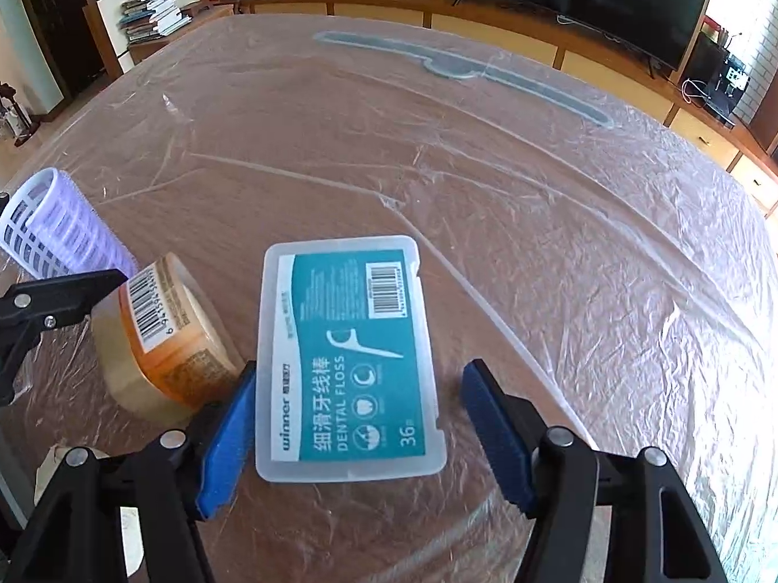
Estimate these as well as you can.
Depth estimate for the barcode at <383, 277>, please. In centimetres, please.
11.3 centimetres.
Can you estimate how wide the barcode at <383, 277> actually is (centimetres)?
1.2 centimetres.
